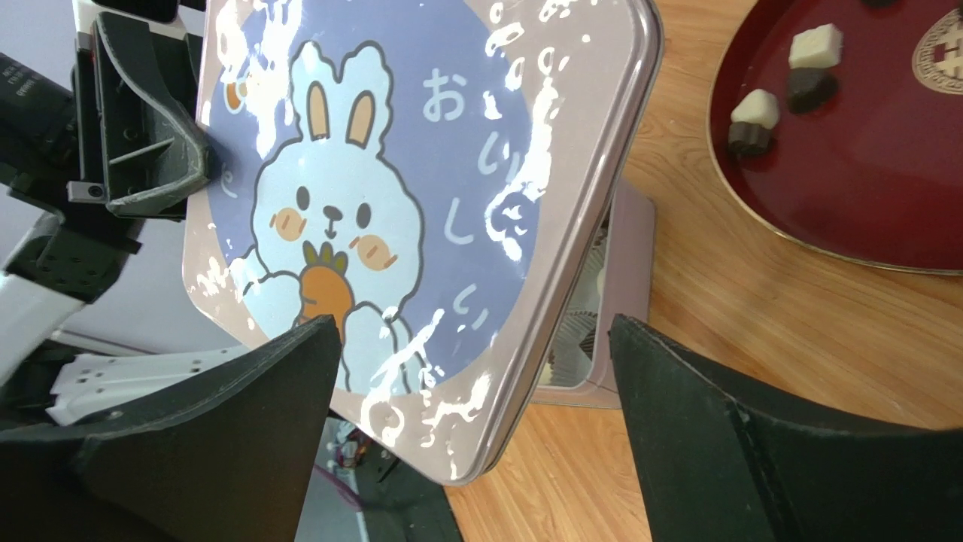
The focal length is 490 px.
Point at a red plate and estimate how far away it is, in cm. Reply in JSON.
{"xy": [854, 185], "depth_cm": 29.3}
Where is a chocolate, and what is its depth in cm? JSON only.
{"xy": [814, 83], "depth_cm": 31.9}
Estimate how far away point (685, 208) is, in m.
0.383
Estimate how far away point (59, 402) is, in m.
0.459
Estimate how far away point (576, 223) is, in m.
0.140
